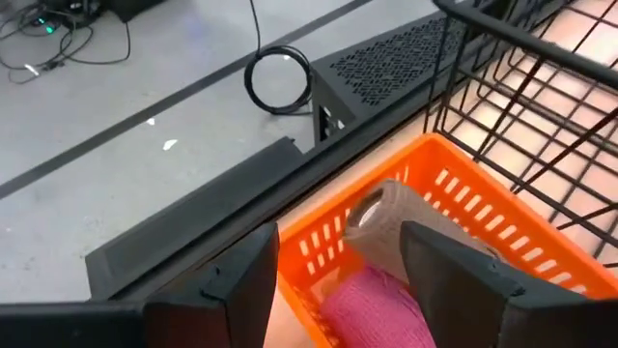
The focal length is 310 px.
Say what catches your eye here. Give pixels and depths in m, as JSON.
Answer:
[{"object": "pink tube", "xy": [372, 307], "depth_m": 0.135}]

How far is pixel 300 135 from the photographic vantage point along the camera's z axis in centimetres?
131.0

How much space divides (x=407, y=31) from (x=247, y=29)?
1.264 metres

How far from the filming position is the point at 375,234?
130 mm

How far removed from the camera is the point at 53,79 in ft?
5.172

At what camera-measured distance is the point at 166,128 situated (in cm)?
137.0

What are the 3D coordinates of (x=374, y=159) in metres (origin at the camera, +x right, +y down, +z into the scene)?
(0.044, -0.012, 0.220)

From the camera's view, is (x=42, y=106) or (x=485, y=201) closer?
(x=485, y=201)

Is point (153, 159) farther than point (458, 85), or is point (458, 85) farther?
point (153, 159)

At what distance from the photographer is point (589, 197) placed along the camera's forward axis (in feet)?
0.685

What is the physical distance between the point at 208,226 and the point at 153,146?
1.304 m

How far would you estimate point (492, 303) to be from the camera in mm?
60

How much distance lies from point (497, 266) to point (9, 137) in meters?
1.938

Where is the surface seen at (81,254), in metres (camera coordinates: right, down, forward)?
(-0.809, 0.272, 1.088)

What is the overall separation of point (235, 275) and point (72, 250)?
134.5cm

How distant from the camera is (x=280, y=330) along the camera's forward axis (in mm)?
168

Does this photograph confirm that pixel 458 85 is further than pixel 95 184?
No

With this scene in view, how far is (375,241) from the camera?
0.131 metres
